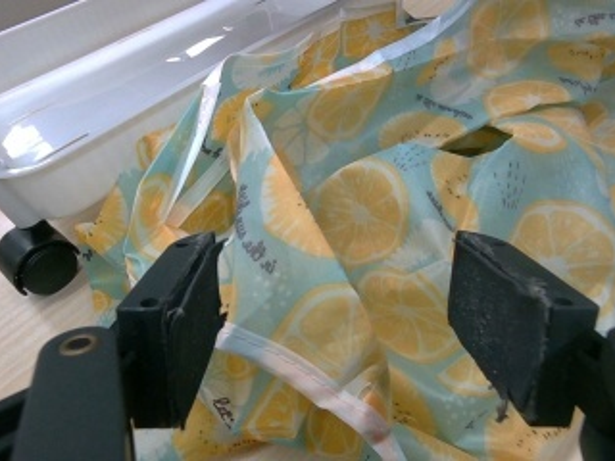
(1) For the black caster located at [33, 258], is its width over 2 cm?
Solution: yes
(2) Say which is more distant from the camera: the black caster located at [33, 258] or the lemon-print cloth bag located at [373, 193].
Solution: black caster
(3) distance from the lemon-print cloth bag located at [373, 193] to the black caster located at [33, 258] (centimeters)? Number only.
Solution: 17.4
